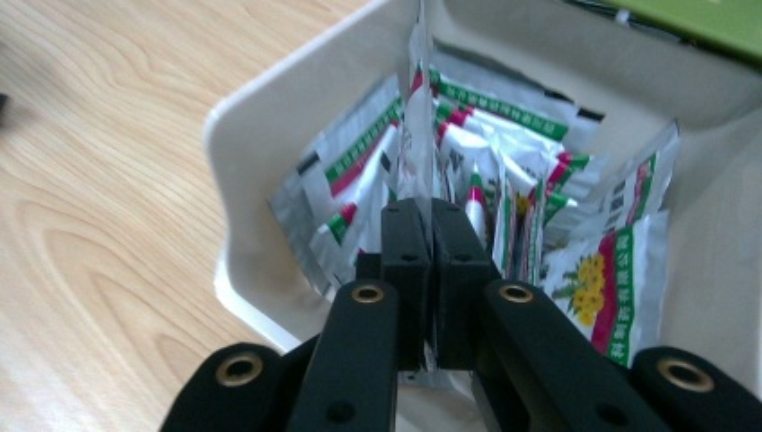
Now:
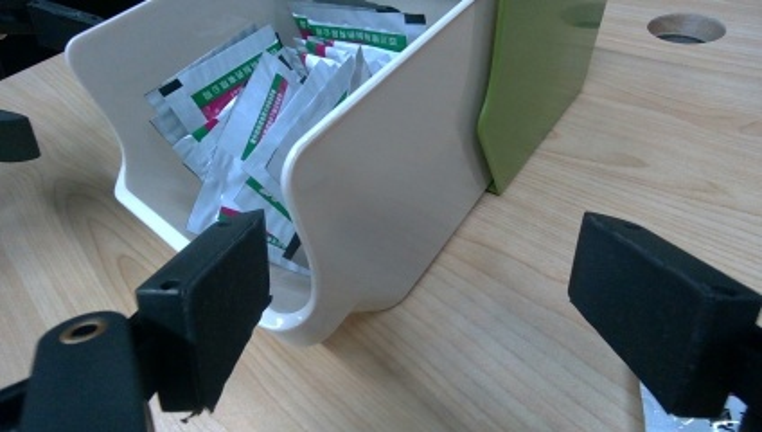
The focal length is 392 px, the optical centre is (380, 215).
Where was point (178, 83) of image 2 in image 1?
[315, 156]
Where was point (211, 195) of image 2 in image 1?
hidden
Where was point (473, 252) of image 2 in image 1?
hidden
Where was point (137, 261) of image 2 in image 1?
[187, 346]
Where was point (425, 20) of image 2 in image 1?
[602, 118]
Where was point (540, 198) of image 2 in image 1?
hidden
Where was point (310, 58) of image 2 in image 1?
[452, 130]
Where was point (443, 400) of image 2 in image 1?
out of view
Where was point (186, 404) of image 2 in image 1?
on the gripper
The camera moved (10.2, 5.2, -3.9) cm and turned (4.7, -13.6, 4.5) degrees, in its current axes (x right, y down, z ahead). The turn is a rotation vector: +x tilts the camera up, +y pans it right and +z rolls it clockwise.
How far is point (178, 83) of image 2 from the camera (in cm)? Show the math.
Same point in image 1: (315, 156)
Lens distortion: small
Without the rotation = (315, 156) rotated by (-4.7, 13.6, -4.5) degrees = (406, 191)
Disparity in x = 406 - 178 = 228 px
Pixels from centre = 406 - 380 = 26 px
Depth = (focal length * move right - pixels from centre * move ahead) / disparity = (392 * 10.2 - 26 * (-3.9)) / 228 = (3998.4 - (-101.4)) / 228 = 4099.8 / 228 = 18.0 cm
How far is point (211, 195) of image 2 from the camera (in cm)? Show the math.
Same point in image 1: hidden, so can't triangulate
Estimated depth ≈ 16.2 cm
